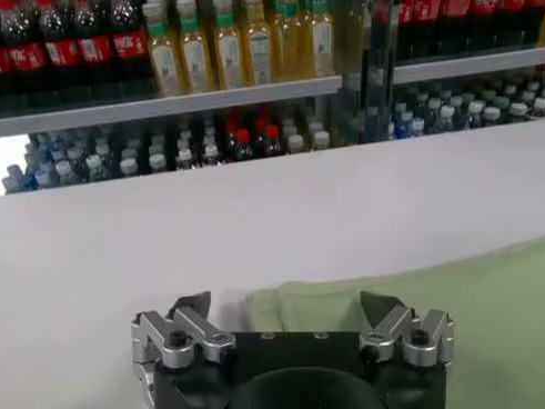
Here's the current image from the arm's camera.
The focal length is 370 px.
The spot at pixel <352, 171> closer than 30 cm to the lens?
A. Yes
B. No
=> B
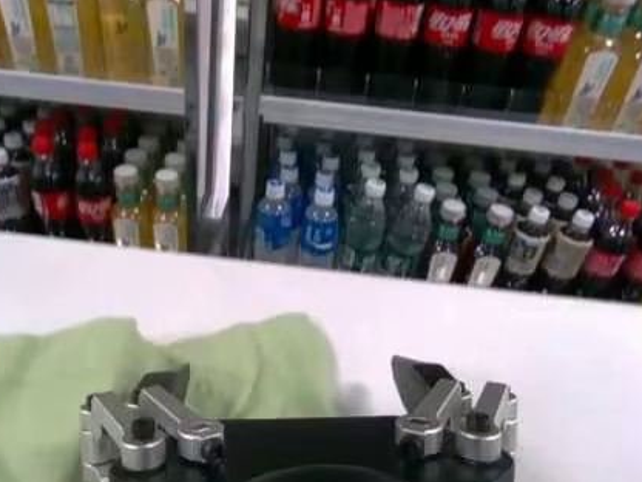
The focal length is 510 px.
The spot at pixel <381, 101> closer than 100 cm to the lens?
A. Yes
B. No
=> A
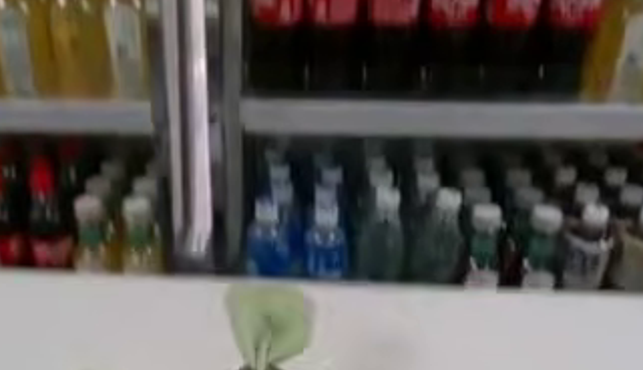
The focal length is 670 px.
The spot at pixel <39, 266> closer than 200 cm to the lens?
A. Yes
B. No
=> A
